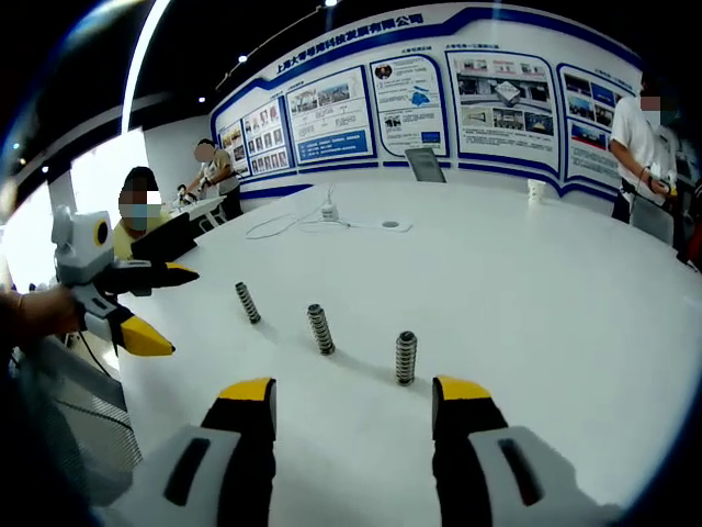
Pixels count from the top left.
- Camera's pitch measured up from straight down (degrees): 62
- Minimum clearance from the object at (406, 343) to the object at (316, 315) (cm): 7.0
